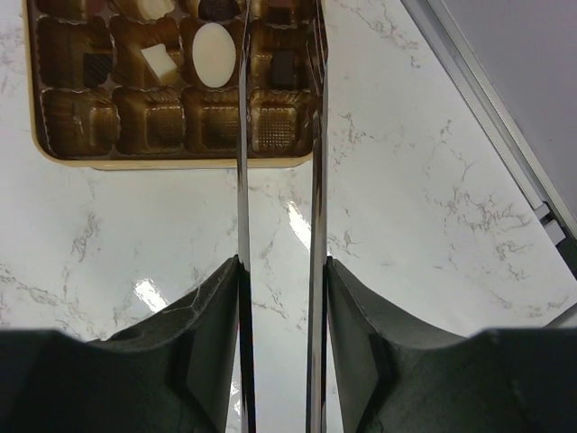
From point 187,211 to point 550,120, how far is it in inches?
12.40

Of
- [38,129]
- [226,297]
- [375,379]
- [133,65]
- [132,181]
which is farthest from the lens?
[132,181]

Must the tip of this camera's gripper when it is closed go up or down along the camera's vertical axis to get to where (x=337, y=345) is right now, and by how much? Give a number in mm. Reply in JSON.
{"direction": "down", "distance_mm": 18}

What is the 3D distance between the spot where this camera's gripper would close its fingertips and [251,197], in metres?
0.139

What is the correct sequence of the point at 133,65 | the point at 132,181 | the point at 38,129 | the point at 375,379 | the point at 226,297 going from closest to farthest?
the point at 375,379 → the point at 226,297 → the point at 38,129 → the point at 133,65 → the point at 132,181

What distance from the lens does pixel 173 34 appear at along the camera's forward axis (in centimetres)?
22.6

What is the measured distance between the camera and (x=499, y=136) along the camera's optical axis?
0.318 meters

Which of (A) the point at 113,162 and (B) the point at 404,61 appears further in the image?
(B) the point at 404,61

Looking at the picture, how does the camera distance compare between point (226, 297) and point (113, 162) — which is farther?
point (113, 162)

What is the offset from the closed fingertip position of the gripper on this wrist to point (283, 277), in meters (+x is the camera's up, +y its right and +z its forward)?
(-0.028, -0.001, 0.139)

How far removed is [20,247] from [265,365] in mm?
215

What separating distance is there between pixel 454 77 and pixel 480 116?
0.042m

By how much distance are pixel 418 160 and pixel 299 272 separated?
0.443ft

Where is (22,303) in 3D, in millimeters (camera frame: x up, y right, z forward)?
(-67, -207, 273)

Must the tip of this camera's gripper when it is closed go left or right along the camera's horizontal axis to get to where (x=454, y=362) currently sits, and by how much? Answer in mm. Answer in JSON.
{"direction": "right", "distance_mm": 21}

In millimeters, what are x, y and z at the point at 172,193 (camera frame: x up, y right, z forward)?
(19, -90, 276)

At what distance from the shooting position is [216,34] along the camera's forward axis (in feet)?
0.731

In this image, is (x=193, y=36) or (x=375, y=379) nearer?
(x=375, y=379)

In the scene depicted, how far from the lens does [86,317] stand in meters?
0.278

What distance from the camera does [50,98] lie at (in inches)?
8.54

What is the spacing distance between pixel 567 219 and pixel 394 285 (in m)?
0.187

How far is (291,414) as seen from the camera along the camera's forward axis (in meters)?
0.298

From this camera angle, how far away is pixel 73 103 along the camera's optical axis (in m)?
0.235

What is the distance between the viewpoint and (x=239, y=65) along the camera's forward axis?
0.763ft

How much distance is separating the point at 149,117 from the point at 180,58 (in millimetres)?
56

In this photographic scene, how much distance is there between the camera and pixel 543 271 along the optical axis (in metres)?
0.307

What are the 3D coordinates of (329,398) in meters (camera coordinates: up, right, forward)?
(-0.154, 0.036, 0.298)
